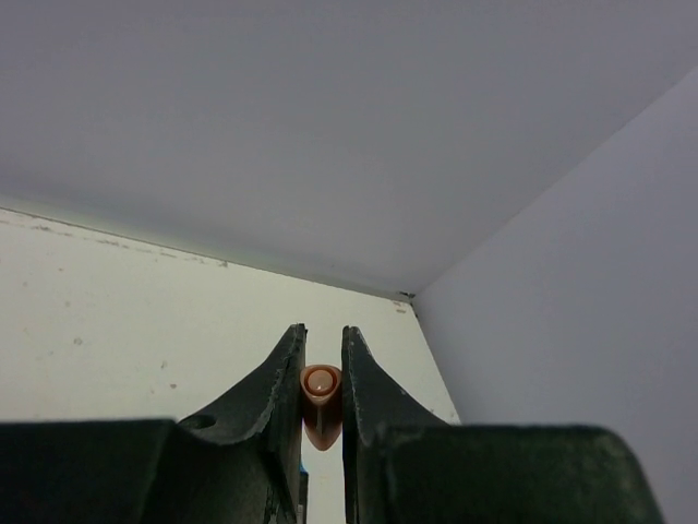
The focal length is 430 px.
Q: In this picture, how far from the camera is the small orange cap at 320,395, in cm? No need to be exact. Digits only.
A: 12
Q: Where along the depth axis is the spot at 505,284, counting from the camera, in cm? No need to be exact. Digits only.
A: 85
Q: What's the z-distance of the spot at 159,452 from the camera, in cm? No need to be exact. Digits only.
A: 3
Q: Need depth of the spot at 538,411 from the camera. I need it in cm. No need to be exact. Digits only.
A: 75
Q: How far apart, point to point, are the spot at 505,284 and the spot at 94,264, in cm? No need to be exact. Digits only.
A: 70
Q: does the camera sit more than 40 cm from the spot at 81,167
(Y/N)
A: Y
